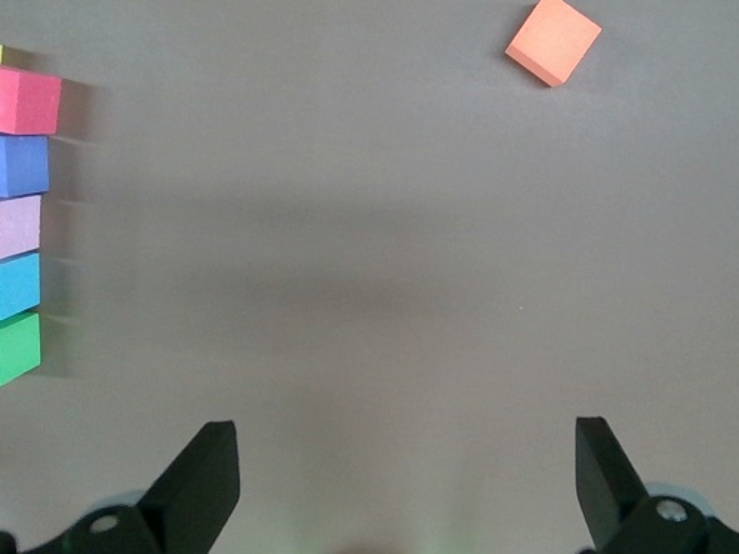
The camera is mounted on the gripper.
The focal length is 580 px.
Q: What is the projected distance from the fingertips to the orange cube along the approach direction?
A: 39 centimeters.
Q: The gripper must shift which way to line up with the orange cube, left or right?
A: Right.
